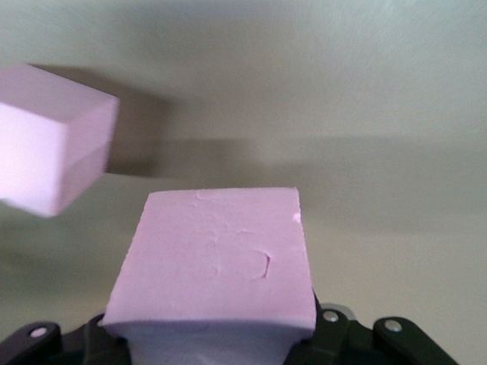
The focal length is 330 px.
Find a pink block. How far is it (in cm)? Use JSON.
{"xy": [45, 126], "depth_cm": 17.1}
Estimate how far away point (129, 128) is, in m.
0.228
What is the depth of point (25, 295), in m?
0.307
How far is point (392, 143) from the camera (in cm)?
21.6
